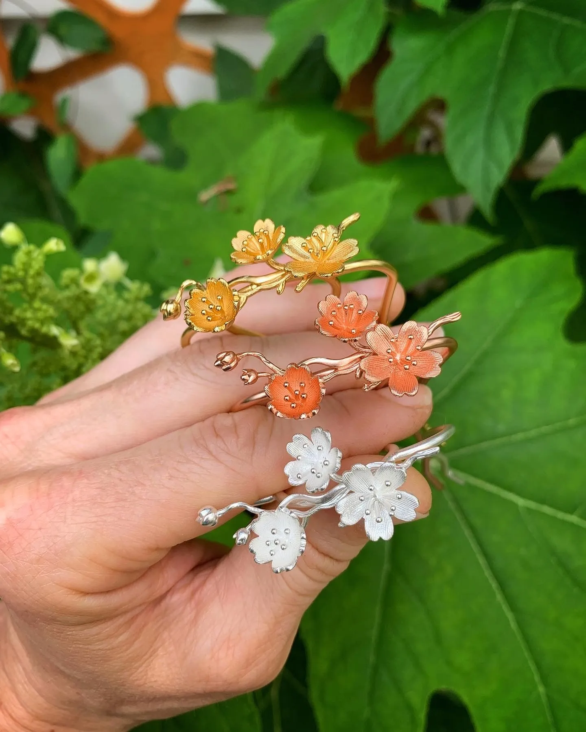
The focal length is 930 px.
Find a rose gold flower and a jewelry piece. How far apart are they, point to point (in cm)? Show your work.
Rose gold flower: at (400, 357), depth ≈ 22.8 cm
Jewelry piece: at (346, 497), depth ≈ 22.6 cm
Gap in the image plane ≈ 3.7 cm
Depth gap = 22.8 - 22.6 = 0.2 cm
Straight-line distance = √(gap in the image plane² + depth gap²) = √(3.7² + 0.2²) = 3.7 cm
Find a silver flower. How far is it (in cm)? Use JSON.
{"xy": [376, 499], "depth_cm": 22.6}
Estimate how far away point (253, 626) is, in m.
0.246
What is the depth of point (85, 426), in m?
0.258
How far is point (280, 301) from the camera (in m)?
0.281
